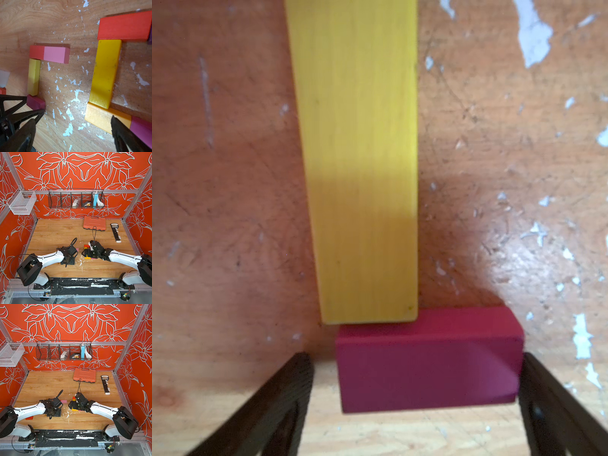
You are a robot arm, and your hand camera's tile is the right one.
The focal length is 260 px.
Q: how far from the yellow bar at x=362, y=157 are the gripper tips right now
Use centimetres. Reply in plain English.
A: The gap between the jaw tips and the yellow bar at x=362, y=157 is about 7.3 centimetres.
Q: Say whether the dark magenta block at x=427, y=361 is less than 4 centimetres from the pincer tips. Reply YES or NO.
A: YES
